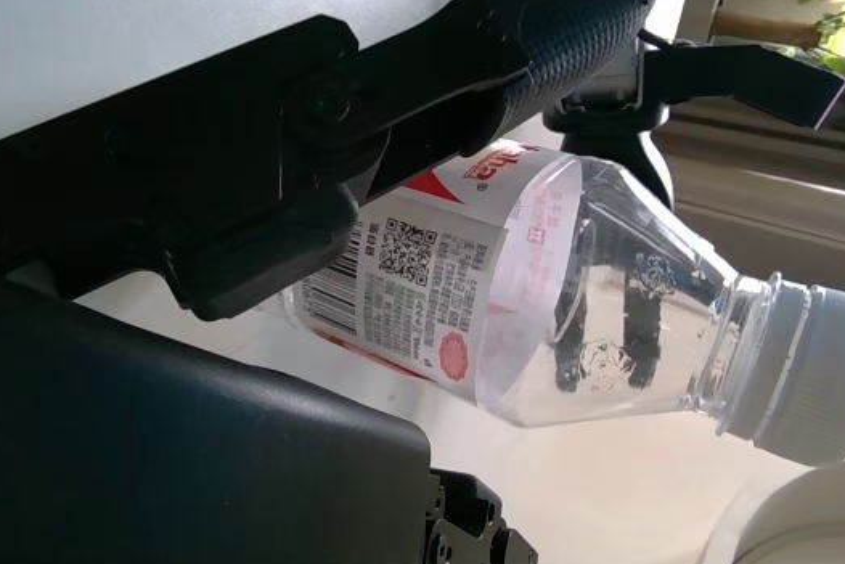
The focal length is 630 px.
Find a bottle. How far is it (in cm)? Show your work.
Pixel: (522, 278)
Endpoints: (543, 424), (648, 191)
Apparent size = √((648 − 543)² + (424 − 191)²) = 256 px
Physical size ≈ 5.0 cm
Depth = focal length × physical size ÷ apparent size = 630 × 5.0 ÷ 256 = 12.3 cm
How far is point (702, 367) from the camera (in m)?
0.11
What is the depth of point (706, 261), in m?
0.11
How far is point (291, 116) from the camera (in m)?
0.07
